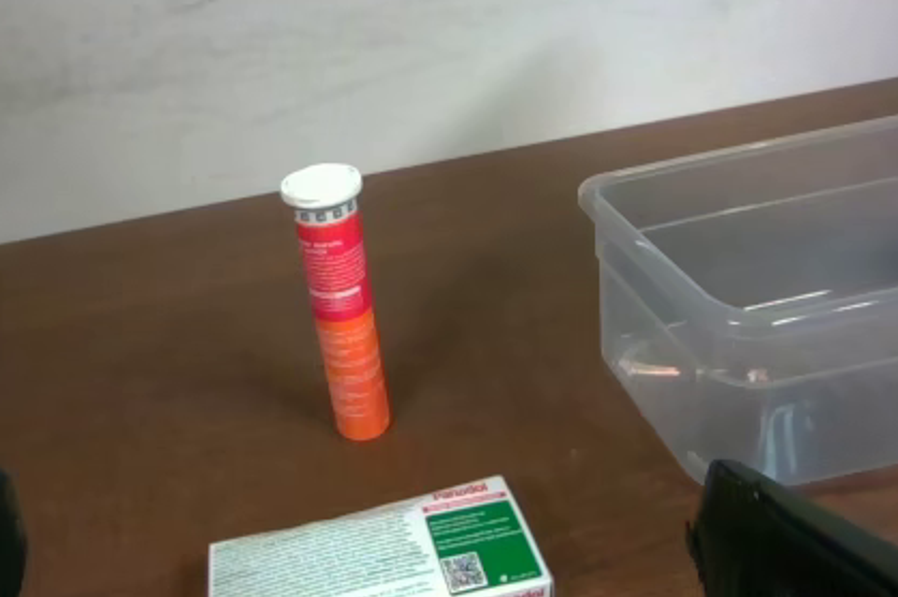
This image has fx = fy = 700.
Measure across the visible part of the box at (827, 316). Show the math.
Real size ≈ 15.9 cm
Edge pixels: (791, 139), (859, 469)
Size in pixels = √((859 - 791)² + (469 - 139)²) = 337 px
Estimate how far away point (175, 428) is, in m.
0.377
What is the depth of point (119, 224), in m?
0.623
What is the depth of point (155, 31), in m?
0.563
